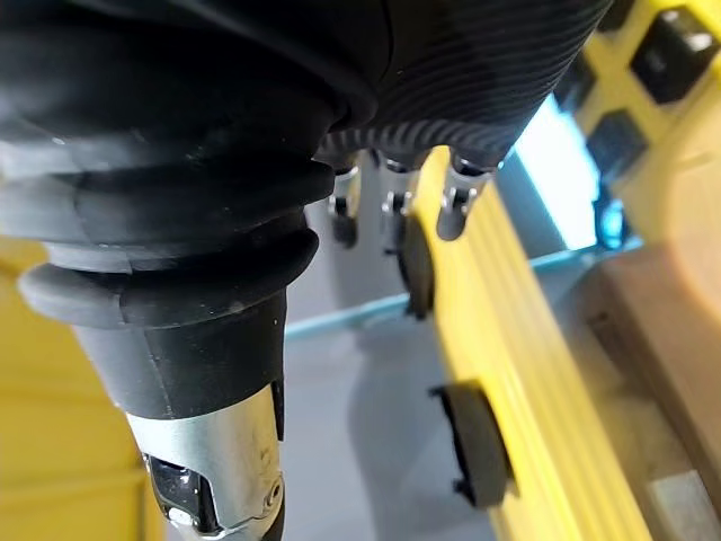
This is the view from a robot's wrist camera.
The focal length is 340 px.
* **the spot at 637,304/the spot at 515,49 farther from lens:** The spot at 637,304.
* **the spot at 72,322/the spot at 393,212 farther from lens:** The spot at 393,212.
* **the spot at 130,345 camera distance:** 64 mm.
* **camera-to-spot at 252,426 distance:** 84 mm.
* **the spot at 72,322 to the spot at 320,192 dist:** 50 mm.
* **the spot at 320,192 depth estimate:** 69 mm.
